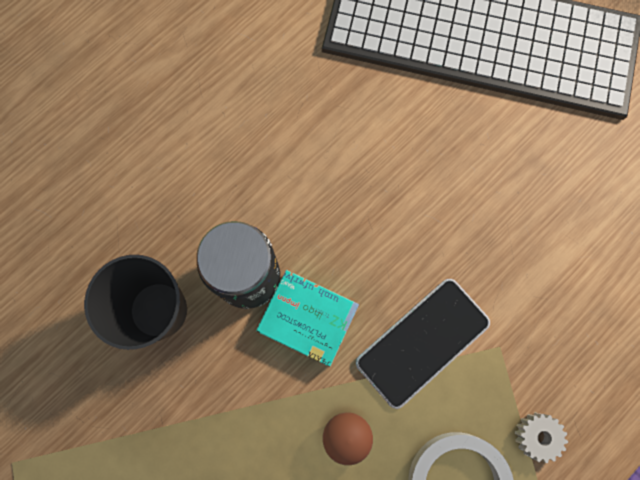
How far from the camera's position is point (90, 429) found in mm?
652

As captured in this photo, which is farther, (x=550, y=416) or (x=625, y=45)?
(x=625, y=45)

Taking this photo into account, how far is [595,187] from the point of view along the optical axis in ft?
2.323

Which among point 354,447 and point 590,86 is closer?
point 354,447

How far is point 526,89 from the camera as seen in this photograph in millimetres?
715

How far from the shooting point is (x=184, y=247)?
0.690 m

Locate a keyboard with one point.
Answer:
(499, 46)

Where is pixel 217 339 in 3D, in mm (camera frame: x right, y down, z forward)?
(-110, 107, 671)

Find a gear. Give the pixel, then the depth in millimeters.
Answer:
(550, 437), 637 millimeters

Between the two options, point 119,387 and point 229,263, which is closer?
point 229,263

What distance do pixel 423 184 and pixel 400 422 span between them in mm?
261

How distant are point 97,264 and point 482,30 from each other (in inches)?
20.10

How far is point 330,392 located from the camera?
25.98 inches

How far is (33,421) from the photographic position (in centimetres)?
65.3

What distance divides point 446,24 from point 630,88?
223mm

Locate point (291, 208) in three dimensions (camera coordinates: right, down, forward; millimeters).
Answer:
(-32, -35, 700)

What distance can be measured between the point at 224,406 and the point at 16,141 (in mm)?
381

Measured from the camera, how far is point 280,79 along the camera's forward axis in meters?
0.729

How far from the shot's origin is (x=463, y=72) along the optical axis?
2.356 ft
